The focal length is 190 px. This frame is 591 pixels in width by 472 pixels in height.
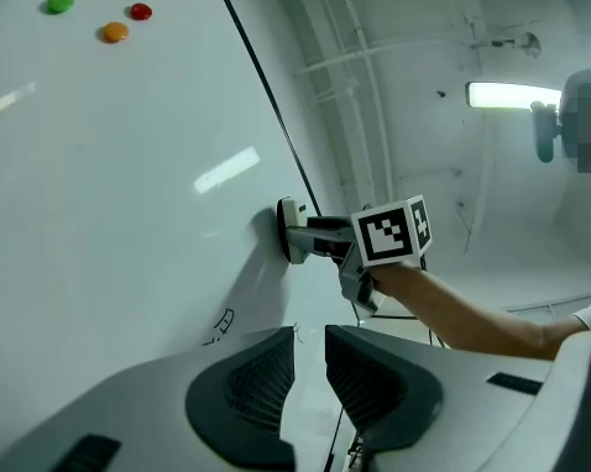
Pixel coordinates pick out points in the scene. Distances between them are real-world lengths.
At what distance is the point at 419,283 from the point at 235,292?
25.4cm

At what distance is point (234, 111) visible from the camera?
0.831ft

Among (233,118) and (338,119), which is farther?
(338,119)

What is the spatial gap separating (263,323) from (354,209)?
7.616 feet

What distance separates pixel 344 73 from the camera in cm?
129.5

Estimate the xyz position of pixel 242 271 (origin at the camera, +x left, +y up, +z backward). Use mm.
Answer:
(72, -48, -247)

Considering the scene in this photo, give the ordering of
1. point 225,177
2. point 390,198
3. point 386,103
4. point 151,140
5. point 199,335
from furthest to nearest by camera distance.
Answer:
1. point 390,198
2. point 386,103
3. point 225,177
4. point 199,335
5. point 151,140

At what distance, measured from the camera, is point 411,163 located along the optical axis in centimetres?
181.9

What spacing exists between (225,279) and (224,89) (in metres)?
0.279

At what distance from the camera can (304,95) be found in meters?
1.377

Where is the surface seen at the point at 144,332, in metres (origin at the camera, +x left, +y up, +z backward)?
(0.136, -0.085, -0.130)

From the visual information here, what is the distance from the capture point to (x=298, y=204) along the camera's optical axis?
11.75 inches

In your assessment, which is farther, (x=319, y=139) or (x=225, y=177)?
(x=319, y=139)

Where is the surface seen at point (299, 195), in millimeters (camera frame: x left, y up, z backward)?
(-9, 91, -412)

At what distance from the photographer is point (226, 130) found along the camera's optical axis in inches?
9.46

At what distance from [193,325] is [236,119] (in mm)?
288

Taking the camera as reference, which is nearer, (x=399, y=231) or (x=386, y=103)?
(x=399, y=231)

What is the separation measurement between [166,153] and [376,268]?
28.9cm

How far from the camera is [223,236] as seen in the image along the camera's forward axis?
0.740 feet

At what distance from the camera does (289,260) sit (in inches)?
12.75

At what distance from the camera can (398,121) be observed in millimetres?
1607

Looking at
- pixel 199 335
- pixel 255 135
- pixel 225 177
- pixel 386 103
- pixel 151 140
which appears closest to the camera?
pixel 151 140

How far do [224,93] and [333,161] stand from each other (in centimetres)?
194.8
